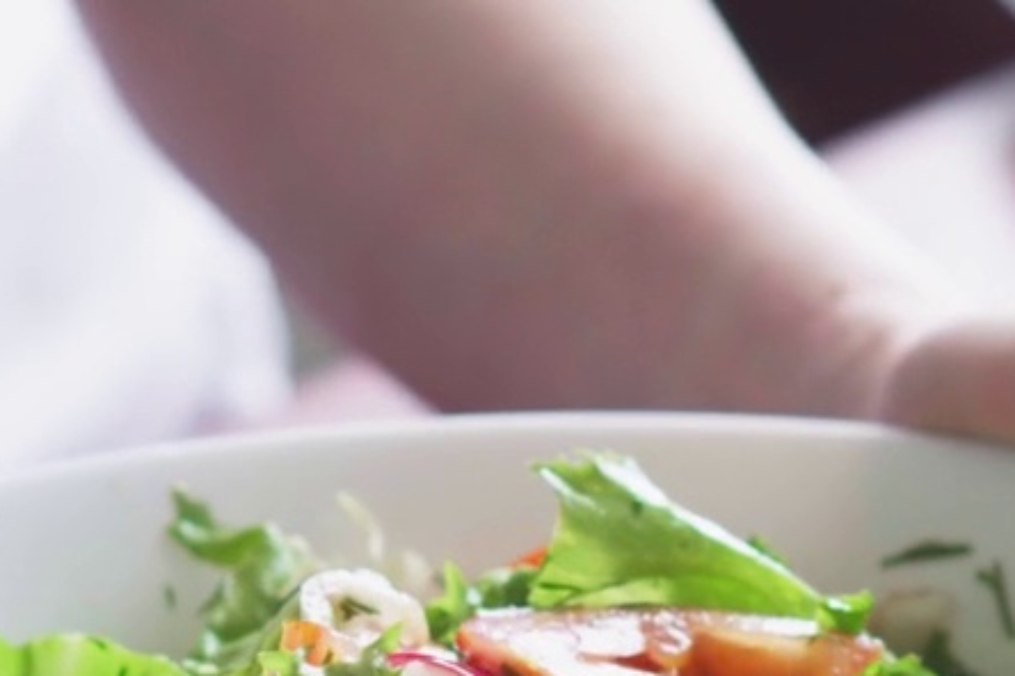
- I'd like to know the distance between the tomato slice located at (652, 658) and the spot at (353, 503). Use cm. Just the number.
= 7.2
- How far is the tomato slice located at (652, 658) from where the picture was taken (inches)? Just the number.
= 21.7
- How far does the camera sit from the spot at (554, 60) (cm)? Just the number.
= 71.1
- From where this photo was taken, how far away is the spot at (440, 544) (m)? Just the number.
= 0.613
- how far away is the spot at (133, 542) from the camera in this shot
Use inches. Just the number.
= 23.5
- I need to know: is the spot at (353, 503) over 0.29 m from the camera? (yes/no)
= Yes.
